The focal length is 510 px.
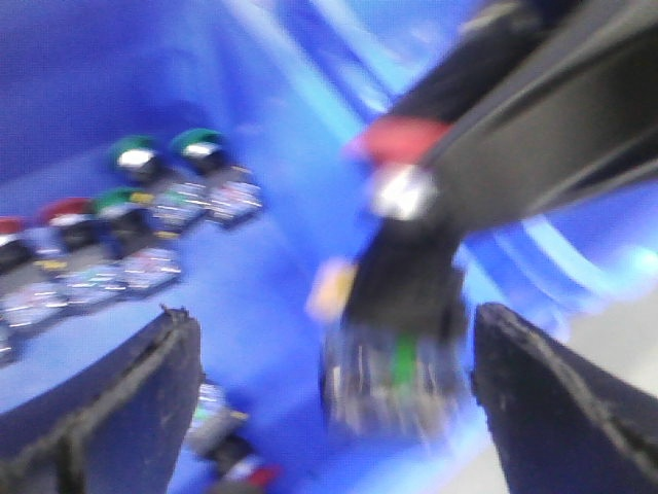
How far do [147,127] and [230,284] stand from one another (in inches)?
6.04

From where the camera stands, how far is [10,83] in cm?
31.6

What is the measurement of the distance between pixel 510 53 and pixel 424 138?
3.5 centimetres

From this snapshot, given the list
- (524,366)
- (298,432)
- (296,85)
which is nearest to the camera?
(524,366)

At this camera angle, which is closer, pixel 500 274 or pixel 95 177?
pixel 500 274

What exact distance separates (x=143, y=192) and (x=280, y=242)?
0.358 ft

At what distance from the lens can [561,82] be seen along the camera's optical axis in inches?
4.86

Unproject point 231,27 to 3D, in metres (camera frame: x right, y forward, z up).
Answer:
(-0.060, 0.313, 0.122)

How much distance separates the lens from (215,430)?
0.308 m

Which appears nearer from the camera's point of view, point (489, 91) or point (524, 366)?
point (524, 366)

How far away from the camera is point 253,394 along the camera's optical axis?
350mm

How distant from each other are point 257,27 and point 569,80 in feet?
0.705

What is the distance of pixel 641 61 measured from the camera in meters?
0.118

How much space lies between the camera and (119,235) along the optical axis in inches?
14.03

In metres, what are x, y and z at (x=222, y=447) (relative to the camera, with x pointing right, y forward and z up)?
(-0.064, 0.307, -0.133)

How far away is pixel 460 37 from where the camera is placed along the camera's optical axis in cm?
16.3

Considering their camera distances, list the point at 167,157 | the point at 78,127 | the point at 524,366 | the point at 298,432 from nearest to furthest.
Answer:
the point at 524,366 < the point at 298,432 < the point at 78,127 < the point at 167,157

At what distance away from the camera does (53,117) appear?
358mm

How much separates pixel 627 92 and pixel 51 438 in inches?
5.19

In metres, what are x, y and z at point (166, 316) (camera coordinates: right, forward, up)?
(-0.035, 0.108, -0.019)

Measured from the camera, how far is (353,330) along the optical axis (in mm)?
164

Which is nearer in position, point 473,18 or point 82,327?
point 473,18

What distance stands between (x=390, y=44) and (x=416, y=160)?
0.415m
